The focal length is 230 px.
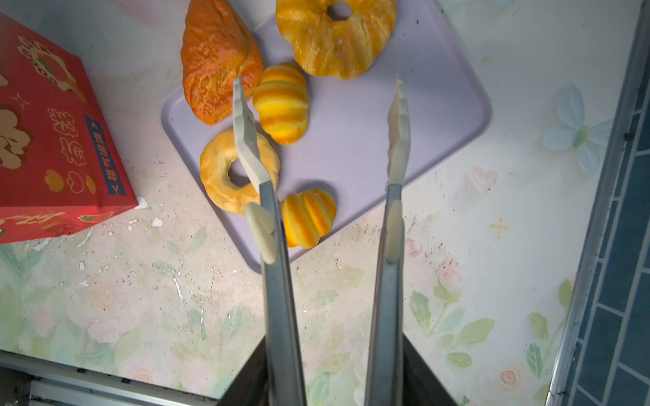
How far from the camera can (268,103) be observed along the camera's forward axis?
0.268 metres

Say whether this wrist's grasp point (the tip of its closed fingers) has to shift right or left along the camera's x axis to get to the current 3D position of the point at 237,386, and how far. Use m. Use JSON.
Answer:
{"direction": "left", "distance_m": 0.025}

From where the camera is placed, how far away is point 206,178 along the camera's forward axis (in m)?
0.294

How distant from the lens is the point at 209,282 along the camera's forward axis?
33.2 cm

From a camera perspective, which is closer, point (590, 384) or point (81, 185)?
point (81, 185)

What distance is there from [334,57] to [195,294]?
1.166ft

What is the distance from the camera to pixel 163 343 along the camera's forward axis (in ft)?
1.113

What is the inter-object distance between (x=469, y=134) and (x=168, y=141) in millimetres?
416

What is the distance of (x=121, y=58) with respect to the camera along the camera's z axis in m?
0.318

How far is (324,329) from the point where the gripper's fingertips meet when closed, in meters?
0.259

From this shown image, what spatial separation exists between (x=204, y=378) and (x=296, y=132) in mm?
360

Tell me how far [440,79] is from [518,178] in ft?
0.544

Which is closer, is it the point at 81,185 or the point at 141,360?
the point at 81,185

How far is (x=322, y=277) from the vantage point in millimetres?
326

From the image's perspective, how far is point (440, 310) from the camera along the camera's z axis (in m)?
0.325

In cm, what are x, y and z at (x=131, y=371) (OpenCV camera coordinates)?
(-30.0, 22.4, 34.3)

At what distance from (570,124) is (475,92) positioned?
13.6cm

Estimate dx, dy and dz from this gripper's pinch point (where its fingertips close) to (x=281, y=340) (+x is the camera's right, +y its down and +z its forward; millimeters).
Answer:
(-15, -12, -21)

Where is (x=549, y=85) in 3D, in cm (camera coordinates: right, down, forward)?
(29.2, -16.1, 30.6)

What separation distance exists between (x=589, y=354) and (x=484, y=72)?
16.81 inches

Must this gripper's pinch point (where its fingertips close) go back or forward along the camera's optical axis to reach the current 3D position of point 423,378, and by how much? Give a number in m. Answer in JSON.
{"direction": "back", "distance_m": 0.025}

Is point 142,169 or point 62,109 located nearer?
point 62,109

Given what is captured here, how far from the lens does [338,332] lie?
0.330m

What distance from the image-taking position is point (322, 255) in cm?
32.5

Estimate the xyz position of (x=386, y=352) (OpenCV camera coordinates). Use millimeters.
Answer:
(17, 40, 70)
